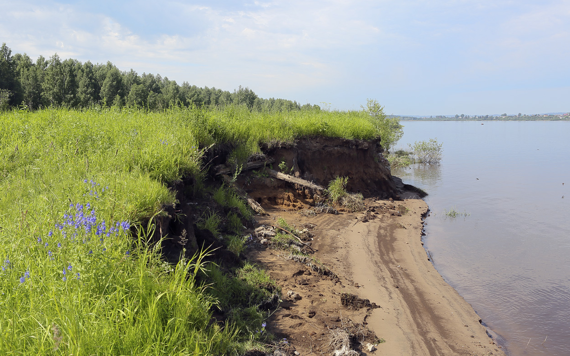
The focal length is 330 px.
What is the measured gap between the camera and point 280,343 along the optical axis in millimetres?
4653

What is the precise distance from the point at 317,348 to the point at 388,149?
1092 inches

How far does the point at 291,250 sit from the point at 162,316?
5.29 metres

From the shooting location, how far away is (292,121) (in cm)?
1313

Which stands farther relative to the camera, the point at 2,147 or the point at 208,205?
the point at 208,205

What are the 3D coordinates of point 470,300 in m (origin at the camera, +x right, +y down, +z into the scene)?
(4.60, 3.06, 8.24)

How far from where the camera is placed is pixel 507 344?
6.74 m

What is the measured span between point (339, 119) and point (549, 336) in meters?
10.3

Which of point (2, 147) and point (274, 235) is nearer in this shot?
point (2, 147)

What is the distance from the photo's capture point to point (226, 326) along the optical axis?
12.6 ft

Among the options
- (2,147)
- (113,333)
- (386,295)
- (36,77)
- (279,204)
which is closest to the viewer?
(113,333)

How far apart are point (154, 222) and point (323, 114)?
11938 millimetres

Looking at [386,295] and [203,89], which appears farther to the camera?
[203,89]

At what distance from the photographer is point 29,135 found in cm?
664

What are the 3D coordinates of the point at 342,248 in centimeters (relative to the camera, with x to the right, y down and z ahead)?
(166, 204, 945)

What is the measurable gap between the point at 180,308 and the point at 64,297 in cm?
96

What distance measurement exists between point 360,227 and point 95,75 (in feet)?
111

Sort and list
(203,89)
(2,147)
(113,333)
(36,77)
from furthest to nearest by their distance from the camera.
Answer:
(203,89) → (36,77) → (2,147) → (113,333)

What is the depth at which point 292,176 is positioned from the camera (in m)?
11.9

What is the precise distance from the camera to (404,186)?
1859cm

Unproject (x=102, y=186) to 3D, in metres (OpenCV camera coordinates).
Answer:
(-2.47, 0.12, 4.36)

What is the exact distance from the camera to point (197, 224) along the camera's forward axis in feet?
21.0

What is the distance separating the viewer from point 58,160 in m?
5.47
